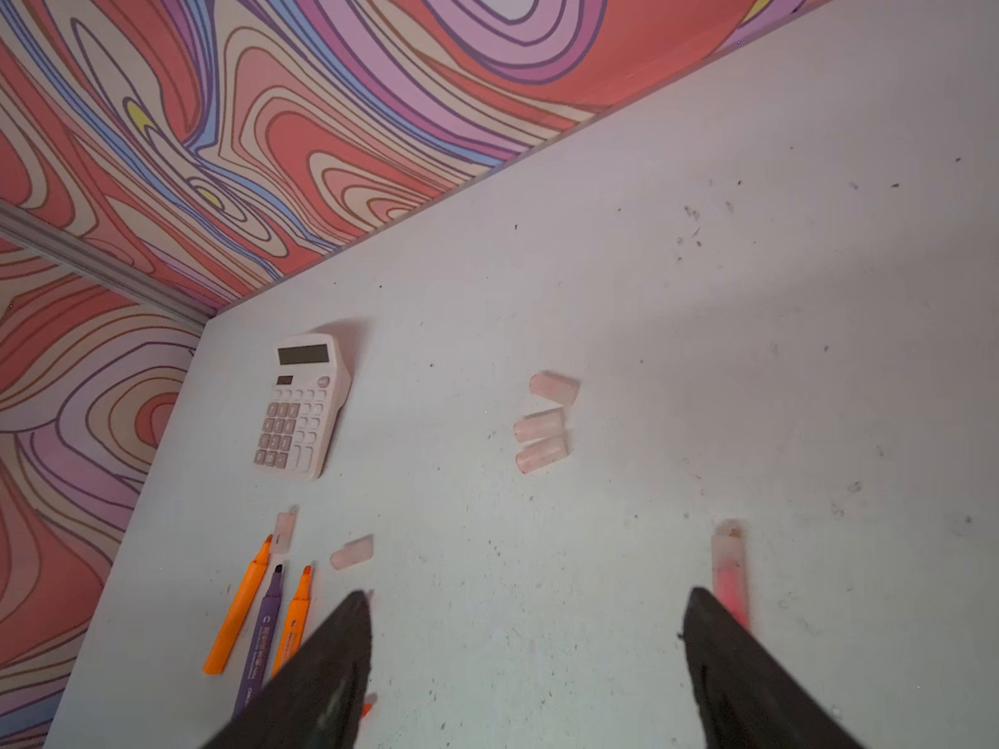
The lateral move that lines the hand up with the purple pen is 22.4 centimeters left.
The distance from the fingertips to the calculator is 42.8 centimeters.
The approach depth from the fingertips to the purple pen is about 19.6 centimeters.
